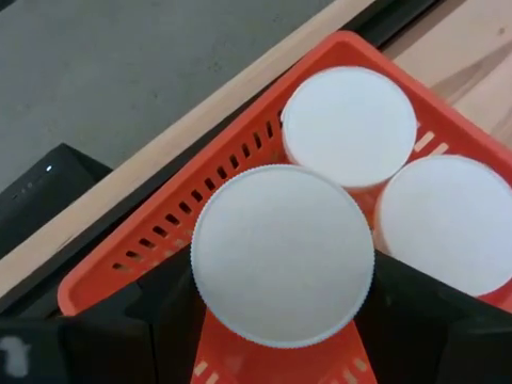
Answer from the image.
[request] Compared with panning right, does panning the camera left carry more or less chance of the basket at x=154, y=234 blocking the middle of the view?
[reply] More.
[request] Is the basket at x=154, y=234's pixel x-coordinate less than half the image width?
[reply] Yes.
